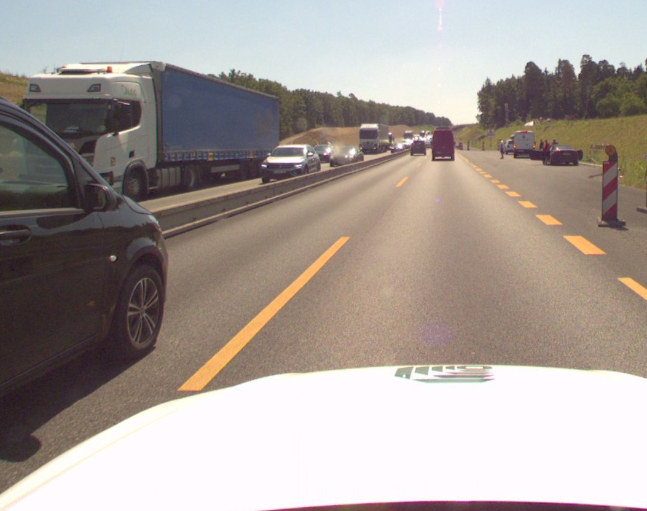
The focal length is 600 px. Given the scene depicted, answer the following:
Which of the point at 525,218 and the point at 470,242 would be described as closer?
the point at 470,242

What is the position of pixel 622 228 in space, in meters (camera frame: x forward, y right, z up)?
(9.79, 5.21, 0.37)

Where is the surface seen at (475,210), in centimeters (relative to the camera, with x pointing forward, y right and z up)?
(1297, 342, 92)

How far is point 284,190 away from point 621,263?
12185 millimetres

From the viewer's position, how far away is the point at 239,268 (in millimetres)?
7948

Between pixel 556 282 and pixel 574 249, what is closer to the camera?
pixel 556 282

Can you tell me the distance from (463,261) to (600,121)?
52.3 m

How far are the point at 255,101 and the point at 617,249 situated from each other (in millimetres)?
22191

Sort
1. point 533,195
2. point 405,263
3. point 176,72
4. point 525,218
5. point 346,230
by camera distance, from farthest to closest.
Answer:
point 176,72, point 533,195, point 525,218, point 346,230, point 405,263

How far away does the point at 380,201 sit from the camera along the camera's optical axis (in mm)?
15776

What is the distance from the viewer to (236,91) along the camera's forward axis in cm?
2518

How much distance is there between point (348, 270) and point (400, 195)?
34.5 ft

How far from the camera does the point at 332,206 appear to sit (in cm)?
1523

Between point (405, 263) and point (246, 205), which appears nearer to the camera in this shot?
point (405, 263)

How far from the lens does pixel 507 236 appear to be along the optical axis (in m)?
9.50

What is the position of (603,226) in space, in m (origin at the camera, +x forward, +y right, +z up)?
(10.12, 5.03, 0.42)

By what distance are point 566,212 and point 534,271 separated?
6.21 metres

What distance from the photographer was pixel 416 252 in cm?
841

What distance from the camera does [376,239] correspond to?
9.82 m

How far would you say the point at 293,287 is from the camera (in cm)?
684

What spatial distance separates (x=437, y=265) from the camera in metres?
7.51

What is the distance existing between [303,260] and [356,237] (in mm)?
1953

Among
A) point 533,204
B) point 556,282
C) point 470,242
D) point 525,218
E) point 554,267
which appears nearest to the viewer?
point 556,282
